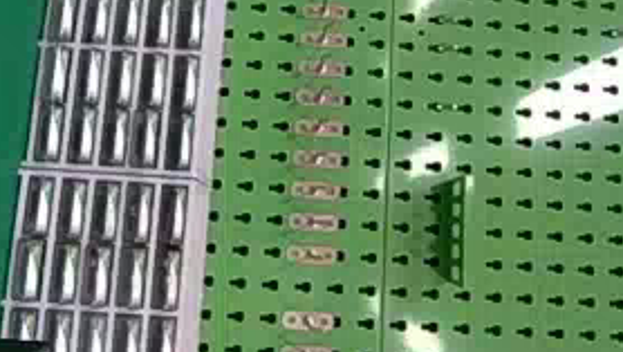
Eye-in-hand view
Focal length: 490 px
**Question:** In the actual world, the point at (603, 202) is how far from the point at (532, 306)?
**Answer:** I get 207 millimetres.

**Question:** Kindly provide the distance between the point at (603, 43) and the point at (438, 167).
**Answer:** Close to 359 millimetres.

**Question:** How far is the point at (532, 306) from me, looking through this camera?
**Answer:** Its depth is about 769 millimetres.

